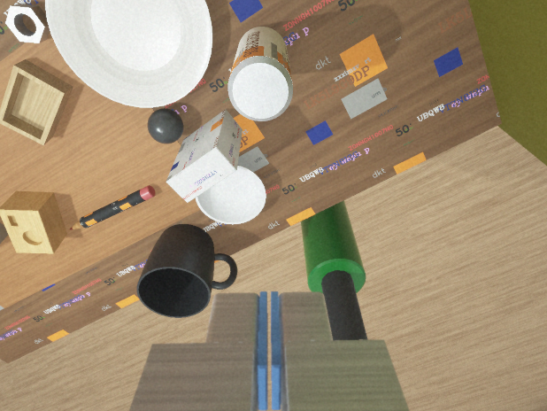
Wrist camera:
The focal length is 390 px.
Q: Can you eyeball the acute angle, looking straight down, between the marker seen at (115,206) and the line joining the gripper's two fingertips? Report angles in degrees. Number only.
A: 27
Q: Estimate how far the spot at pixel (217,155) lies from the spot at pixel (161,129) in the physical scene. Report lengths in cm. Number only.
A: 9.3
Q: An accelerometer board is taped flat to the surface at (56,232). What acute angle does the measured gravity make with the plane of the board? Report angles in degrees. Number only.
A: 0
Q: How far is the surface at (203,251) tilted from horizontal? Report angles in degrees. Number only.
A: 86
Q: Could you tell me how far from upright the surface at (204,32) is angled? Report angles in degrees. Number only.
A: 59
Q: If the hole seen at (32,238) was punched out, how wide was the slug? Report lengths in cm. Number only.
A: 2.4
